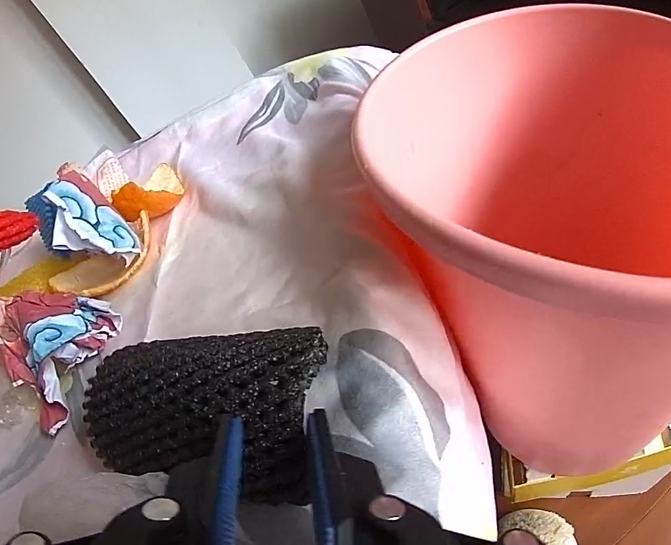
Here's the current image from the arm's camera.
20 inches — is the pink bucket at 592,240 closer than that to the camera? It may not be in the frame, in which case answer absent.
yep

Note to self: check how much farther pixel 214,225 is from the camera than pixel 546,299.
5.8 inches

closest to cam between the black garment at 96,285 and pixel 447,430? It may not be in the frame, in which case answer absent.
absent

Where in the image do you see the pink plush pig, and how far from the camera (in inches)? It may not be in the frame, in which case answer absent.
absent

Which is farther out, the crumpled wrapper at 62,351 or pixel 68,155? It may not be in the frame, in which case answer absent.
pixel 68,155

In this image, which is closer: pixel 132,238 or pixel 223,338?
pixel 223,338

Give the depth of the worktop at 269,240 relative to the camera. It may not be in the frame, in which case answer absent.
8.6 inches

